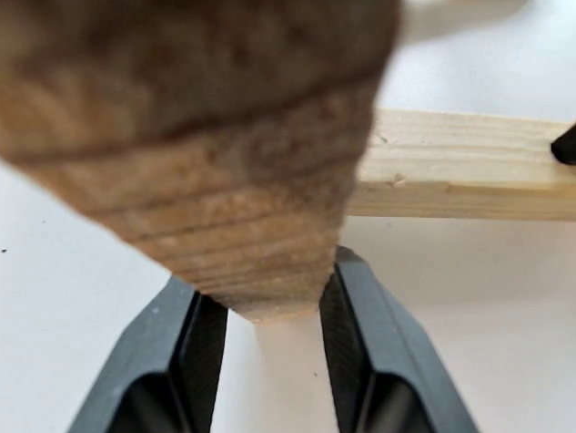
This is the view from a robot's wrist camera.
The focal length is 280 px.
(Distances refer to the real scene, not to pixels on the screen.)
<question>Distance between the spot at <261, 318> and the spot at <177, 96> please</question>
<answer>about 8.7 centimeters</answer>
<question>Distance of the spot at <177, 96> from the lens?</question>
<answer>about 3.1 centimeters</answer>
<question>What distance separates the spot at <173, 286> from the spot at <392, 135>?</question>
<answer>about 8.1 centimeters</answer>
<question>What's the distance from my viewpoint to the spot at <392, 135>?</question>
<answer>about 9.4 centimeters</answer>
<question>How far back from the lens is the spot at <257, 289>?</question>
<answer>about 7.0 centimeters</answer>
